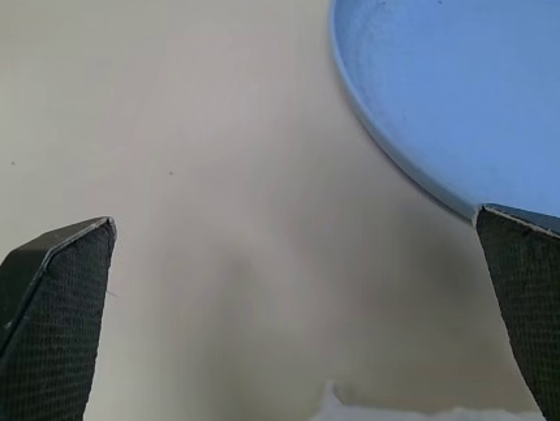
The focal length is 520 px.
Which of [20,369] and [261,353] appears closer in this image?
[20,369]

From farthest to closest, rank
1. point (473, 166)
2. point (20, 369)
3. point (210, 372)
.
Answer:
1. point (473, 166)
2. point (210, 372)
3. point (20, 369)

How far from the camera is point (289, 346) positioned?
0.152 meters

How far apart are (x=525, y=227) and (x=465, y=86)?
0.467 ft

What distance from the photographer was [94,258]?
0.285 ft

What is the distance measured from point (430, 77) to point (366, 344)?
4.65 inches

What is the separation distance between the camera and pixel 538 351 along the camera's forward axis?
0.276ft

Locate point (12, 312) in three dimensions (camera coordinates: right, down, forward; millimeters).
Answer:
(-34, 13, 62)

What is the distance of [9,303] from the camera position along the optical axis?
0.207ft

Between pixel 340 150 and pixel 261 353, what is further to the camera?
pixel 340 150

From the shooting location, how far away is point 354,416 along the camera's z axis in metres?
0.141

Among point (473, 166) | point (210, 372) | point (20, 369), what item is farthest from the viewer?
point (473, 166)

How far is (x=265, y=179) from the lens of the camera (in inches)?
7.27

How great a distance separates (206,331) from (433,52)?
154mm

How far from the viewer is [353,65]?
203mm

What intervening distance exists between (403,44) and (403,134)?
0.052 metres

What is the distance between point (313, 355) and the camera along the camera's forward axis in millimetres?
151

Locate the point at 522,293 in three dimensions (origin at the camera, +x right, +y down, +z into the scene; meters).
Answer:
(0.041, 0.014, 0.089)

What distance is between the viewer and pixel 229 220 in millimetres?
173

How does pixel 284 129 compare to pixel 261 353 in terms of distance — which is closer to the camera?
pixel 261 353

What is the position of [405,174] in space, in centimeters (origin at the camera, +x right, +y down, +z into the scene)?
(4.6, -1.4, 19.3)

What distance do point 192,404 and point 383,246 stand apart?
80 millimetres

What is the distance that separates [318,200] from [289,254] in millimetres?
25
